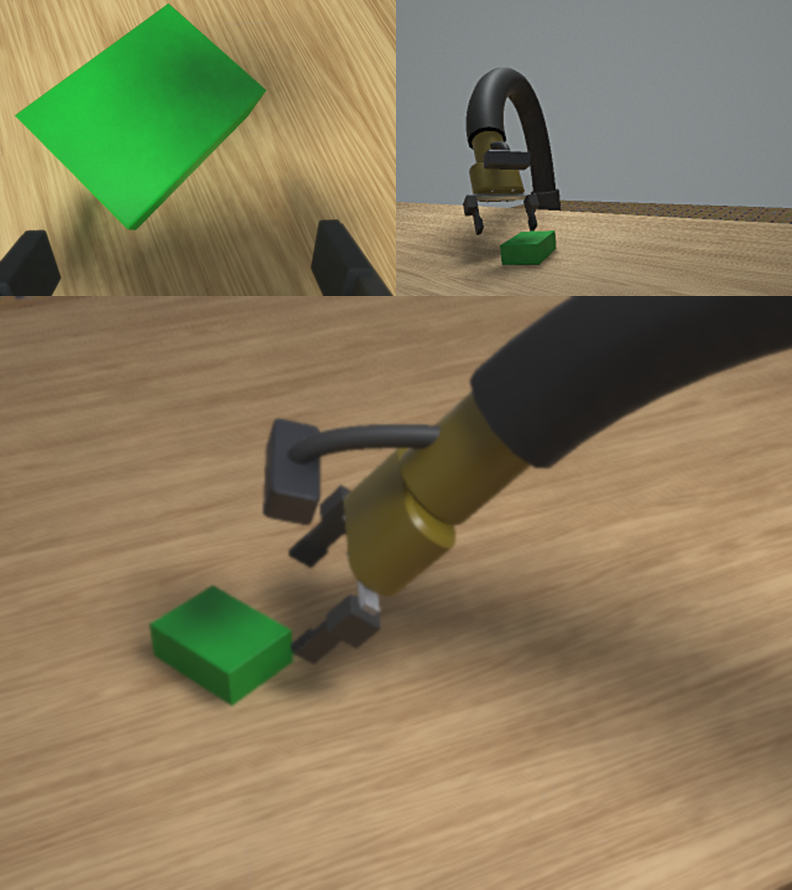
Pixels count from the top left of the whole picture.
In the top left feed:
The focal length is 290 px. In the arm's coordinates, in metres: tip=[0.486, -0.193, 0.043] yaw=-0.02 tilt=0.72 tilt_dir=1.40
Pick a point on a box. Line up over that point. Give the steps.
Box: pixel (144, 114)
Where the gripper would land, going straight down: (180, 245)
Offset right in the image ≈ -0.015 m
Offset up in the image ≈ 0.048 m
Image right, in the arm's axes = (cos(yaw), sin(yaw)) = (cos(-0.02), sin(-0.02)) = (1.000, -0.020)
Image up, in the arm's axes = (-sin(yaw), cos(yaw)) = (0.020, 1.000)
Move = offset right × image right + offset up × image up = -0.015 × (1.000, -0.020) + 0.048 × (0.020, 1.000) = (-0.014, 0.048) m
Target = tip + move = (0.486, -0.193) + (-0.014, 0.048) = (0.472, -0.145) m
Distance to move = √((-0.014)² + 0.048²) = 0.050 m
Lined up already (within 0.02 m)? 0.050 ≥ 0.02, so no
